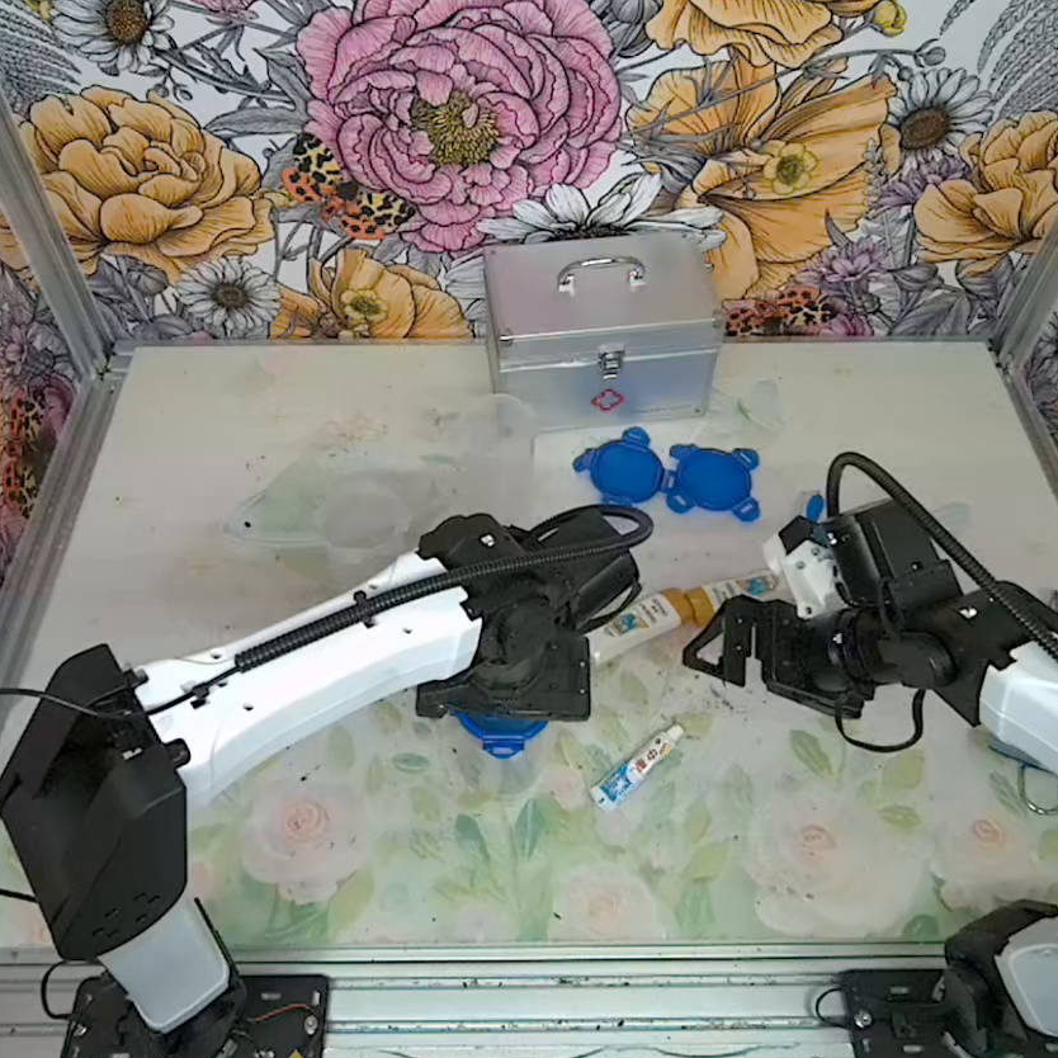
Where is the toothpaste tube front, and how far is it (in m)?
(615, 782), 0.872 m
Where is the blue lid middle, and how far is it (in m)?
(708, 477), 1.102 m
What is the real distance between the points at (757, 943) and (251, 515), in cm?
65.7
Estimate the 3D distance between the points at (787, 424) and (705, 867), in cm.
52.9
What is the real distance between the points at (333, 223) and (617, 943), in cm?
80.7
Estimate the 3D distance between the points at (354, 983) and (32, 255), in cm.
84.9
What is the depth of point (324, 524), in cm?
90.8
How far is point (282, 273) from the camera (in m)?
1.191
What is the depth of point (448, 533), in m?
0.579
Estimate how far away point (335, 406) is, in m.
1.176
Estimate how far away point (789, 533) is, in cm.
80.2
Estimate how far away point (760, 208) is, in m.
1.119
